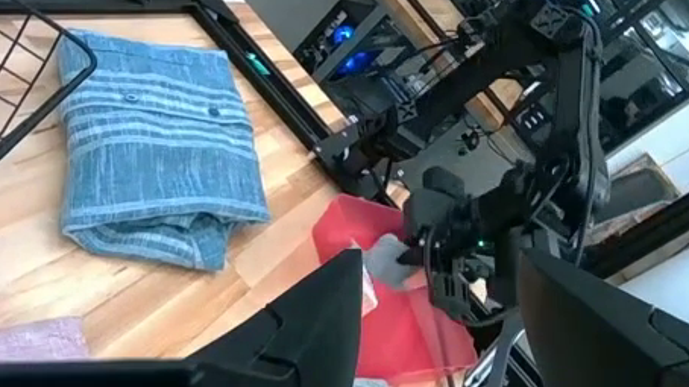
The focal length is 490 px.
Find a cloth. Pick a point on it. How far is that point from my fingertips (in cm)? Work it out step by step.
Where the fingertips would meet: at (446, 271), depth ~ 11.0 cm
Cloth: at (163, 190), depth ~ 49.3 cm
Ahead = object depth - fingertip depth = 49.3 - 11.0 = 38.3 cm
Right of the fingertips ~ -24.9 cm
Down from the fingertips ~ -1.4 cm
Distance = sqrt(ahead**2 + right**2 + down**2) = sqrt(38.3**2 + (-24.9)**2 + (-1.4)**2) = 45.7 cm
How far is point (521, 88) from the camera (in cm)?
242.7
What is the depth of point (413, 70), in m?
3.221
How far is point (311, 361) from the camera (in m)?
0.064
